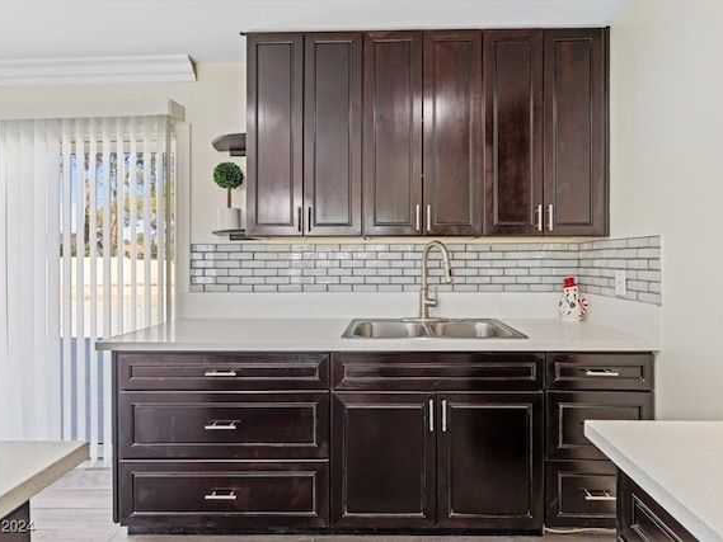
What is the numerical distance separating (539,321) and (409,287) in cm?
69

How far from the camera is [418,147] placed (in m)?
2.39

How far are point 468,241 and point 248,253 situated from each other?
119 cm

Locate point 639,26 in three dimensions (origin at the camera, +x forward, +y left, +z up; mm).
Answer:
(2085, -1157, 1020)

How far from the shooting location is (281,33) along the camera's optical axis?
242cm

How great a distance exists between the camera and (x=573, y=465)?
2.01m

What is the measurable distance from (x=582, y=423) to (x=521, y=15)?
1.80 meters

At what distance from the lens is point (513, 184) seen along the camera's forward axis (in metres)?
2.36

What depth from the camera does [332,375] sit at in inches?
80.1

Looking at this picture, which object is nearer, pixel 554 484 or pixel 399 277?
pixel 554 484

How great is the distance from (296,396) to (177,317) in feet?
3.54

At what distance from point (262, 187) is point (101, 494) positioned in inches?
68.6

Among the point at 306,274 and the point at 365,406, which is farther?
the point at 306,274

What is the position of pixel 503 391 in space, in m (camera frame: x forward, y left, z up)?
(2.01, -0.57, -0.48)

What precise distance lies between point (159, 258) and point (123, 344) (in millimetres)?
804

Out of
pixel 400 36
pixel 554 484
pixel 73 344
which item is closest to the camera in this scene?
pixel 554 484

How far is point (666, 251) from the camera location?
1888 millimetres

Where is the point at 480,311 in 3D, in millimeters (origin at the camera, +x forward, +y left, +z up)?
(2701, -641, -218)

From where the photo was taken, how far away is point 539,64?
2358 millimetres

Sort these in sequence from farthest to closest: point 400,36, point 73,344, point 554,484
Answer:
point 73,344, point 400,36, point 554,484

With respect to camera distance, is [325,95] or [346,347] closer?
[346,347]

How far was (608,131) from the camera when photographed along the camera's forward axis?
234 centimetres

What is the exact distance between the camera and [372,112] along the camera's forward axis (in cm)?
240
